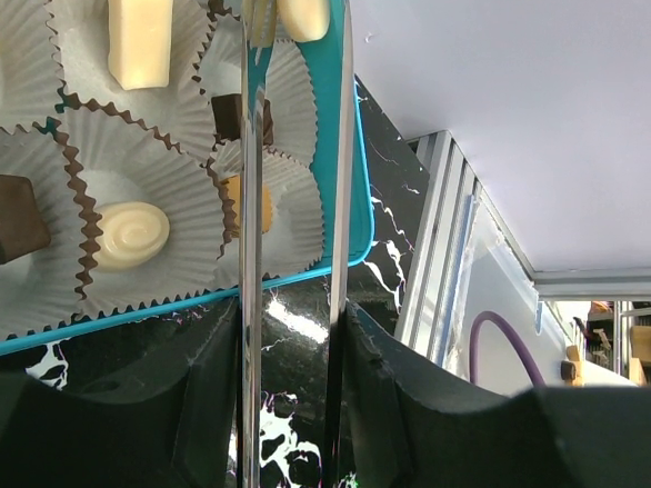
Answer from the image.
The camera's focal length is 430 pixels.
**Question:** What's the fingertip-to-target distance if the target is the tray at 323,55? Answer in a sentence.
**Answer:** The gap from the gripper tips to the tray at 323,55 is around 5.4 inches.

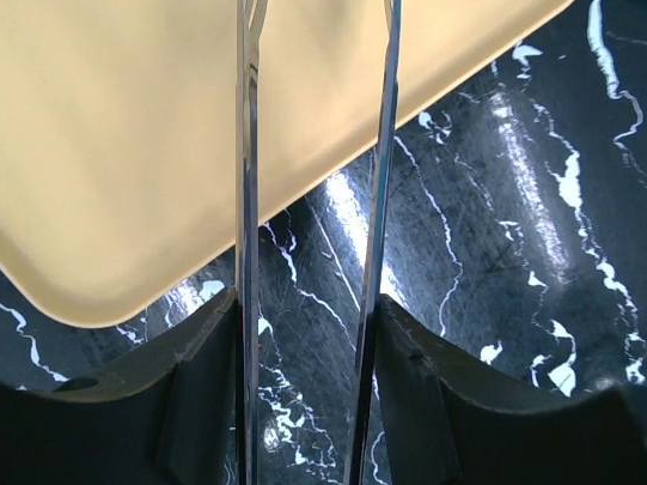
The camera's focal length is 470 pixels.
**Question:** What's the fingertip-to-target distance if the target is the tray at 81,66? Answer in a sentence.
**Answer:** The gap from the gripper tips to the tray at 81,66 is around 5.9 inches.

